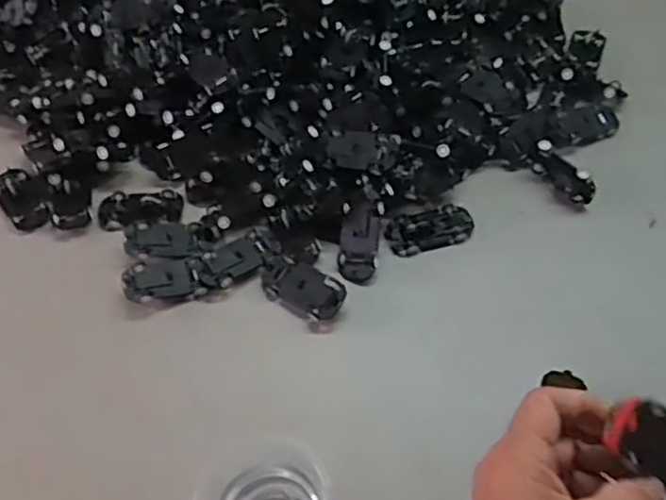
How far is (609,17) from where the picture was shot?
769mm

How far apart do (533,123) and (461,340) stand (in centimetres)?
21.0

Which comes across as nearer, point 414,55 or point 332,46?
point 332,46

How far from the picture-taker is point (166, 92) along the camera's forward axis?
59.9 cm

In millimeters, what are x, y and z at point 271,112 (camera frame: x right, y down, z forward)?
(-52, -114, 583)

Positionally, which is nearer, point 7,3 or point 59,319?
point 59,319

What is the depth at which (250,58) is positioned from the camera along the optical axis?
613mm

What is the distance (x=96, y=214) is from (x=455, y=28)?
1.210ft

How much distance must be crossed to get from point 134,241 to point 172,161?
0.268 feet

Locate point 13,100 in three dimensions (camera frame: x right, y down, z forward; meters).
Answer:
(-0.272, -0.127, 0.595)

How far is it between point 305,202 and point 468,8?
0.287 m

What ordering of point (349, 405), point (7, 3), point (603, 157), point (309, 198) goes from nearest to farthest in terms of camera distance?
point (349, 405) < point (309, 198) < point (603, 157) < point (7, 3)

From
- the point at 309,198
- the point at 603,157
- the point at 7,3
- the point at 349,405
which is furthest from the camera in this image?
the point at 7,3

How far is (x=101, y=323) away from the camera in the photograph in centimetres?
49.8

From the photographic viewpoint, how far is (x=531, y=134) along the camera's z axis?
0.589m

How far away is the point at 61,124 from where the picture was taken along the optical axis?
0.566 meters

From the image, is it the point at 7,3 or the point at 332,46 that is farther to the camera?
the point at 7,3

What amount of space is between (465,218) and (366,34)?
182 millimetres

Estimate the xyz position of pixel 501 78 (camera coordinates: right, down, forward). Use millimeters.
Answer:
(148, -151, 616)

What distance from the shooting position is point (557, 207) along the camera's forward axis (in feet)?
1.854

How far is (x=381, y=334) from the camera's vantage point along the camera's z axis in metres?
0.495

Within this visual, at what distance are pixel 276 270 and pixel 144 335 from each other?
0.104 metres

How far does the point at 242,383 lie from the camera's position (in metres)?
0.487
